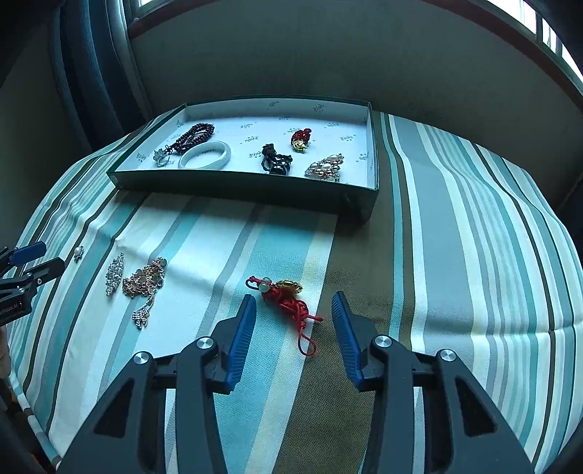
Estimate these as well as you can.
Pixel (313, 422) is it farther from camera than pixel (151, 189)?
No.

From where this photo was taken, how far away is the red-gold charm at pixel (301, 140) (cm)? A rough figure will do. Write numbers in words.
Twenty-four centimetres.

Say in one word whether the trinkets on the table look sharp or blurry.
Sharp

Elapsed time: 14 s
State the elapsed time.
14 seconds

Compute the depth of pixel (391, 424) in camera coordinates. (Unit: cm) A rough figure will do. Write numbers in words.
Four centimetres.

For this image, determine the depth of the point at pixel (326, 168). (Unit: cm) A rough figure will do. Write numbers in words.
Nineteen centimetres.

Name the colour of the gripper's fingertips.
Dark blue

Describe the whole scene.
A robot gripper with blue-tipped fingers reaches over a table covered with a striped cloth, where a small knotted cord ornament lies between the fingers. Behind it is a shallow open box holding several trinkets, including a pale ring and a dark beaded item. More silvery trinkets lie on the cloth to the left, near another gripper at the edge of the view.

